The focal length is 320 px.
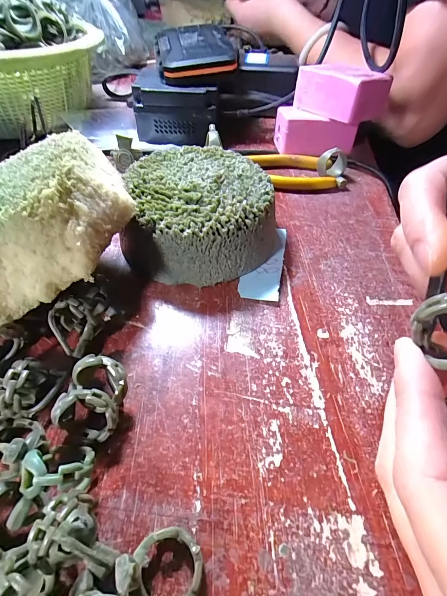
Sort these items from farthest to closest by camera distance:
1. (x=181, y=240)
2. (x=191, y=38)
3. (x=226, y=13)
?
(x=226, y=13)
(x=191, y=38)
(x=181, y=240)

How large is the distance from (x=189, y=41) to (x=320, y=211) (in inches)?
8.54

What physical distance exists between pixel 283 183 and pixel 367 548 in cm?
24.9

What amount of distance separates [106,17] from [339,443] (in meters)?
0.546

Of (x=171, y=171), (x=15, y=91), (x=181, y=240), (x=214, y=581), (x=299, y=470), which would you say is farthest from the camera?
(x=15, y=91)

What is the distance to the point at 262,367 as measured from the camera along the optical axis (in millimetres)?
171

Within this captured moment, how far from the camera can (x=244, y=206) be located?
0.190 m

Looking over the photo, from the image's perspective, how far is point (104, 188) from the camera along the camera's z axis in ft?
0.538

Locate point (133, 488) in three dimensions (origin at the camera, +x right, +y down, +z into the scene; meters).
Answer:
(-0.038, 0.080, 0.134)

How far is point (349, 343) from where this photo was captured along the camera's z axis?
0.593 ft

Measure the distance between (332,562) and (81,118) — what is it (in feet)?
1.233

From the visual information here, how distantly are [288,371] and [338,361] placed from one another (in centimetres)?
2.9

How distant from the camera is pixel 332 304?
199 mm

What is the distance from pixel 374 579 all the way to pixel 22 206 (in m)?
0.205

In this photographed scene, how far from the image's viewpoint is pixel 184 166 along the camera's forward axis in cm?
21.5

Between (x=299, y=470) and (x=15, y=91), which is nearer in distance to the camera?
(x=299, y=470)

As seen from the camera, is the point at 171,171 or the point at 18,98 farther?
the point at 18,98

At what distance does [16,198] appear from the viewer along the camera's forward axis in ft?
0.471

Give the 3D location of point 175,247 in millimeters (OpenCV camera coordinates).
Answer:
(-28, -29, 186)

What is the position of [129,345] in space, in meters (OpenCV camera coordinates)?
(-0.053, 0.027, 0.178)

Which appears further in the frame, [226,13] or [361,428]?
[226,13]

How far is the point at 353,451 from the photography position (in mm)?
144

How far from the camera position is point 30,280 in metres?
0.154
